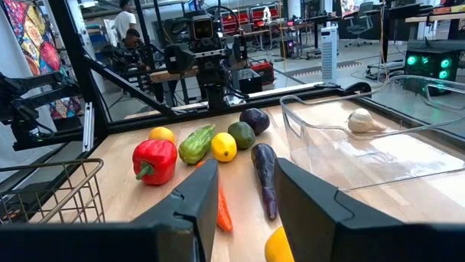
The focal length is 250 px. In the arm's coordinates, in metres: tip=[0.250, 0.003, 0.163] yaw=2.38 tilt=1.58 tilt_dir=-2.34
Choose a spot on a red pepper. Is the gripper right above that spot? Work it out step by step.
Red pepper: at (154, 156)
Spot straight below the gripper: below the image
Offset right in the image ≈ -0.136 m
Offset up in the image ≈ 0.281 m
Image right, in the arm's axes = (cos(yaw), sin(yaw)) = (cos(2.38), sin(2.38)) = (-0.724, 0.690)
Image up, in the arm's axes = (-sin(yaw), cos(yaw)) = (-0.690, -0.724)
Move = offset right × image right + offset up × image up = -0.136 × (-0.724, 0.690) + 0.281 × (-0.690, -0.724) = (-0.095, -0.297) m
Target = tip + move = (0.250, 0.003) + (-0.095, -0.297) = (0.155, -0.294) m
Length of the move = √((-0.095)² + (-0.297)²) = 0.312 m
Lined up (within 0.02 m)? 0.312 ≥ 0.02, so no
